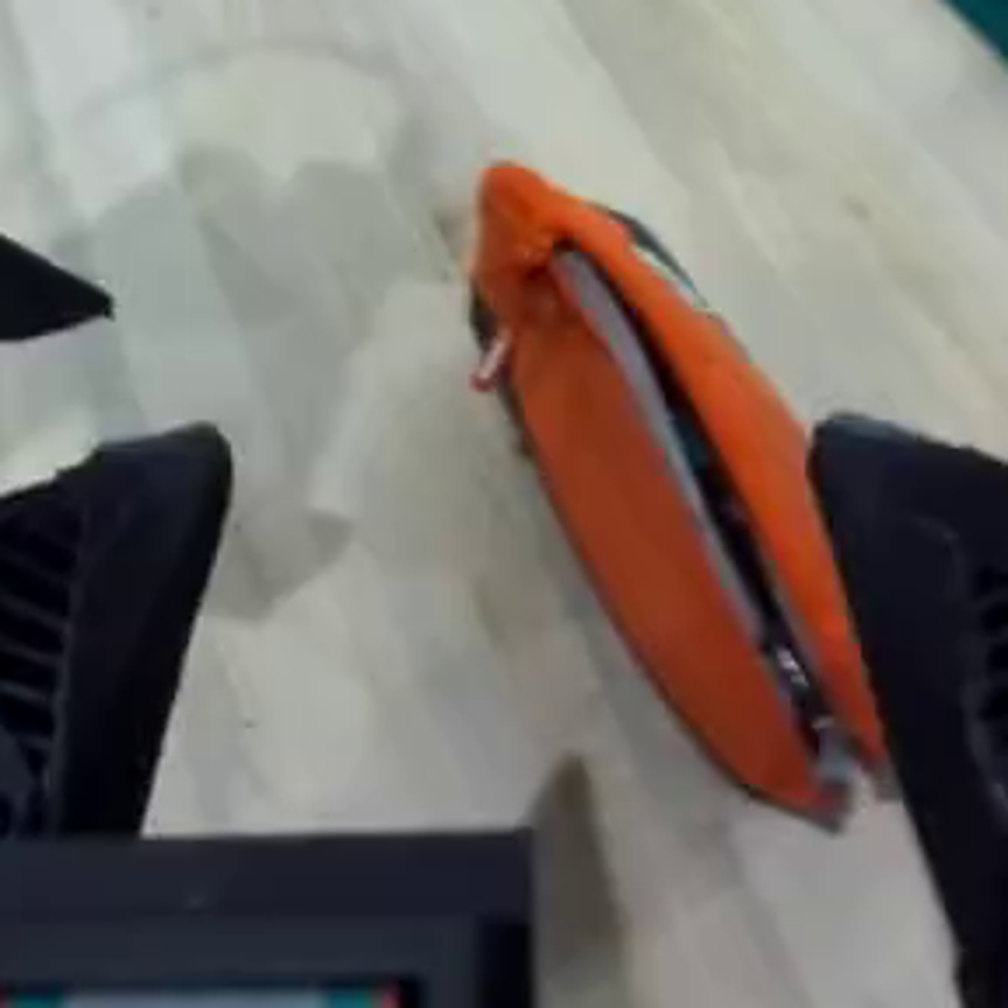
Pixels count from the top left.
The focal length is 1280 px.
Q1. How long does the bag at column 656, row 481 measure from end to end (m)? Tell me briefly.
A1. Somewhere around 0.220 m.

